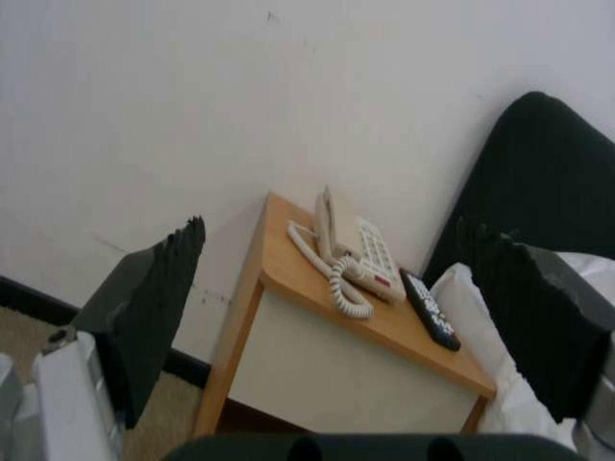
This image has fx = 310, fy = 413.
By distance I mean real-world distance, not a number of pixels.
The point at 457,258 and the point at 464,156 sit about 18.4 centimeters from each other.
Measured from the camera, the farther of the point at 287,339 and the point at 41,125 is the point at 41,125.
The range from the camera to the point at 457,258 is 76.5 centimeters.
